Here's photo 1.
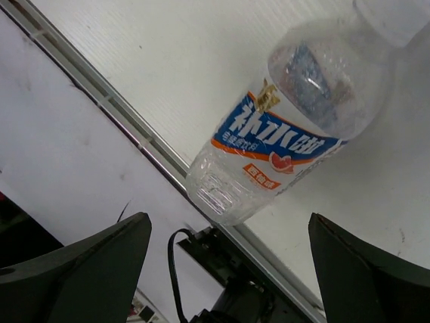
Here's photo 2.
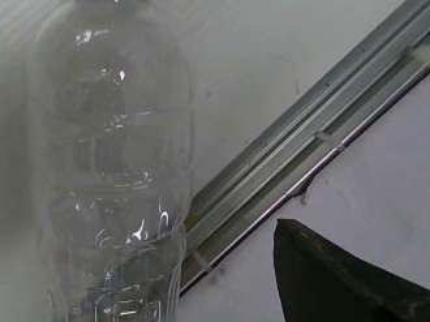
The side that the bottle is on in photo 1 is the right.
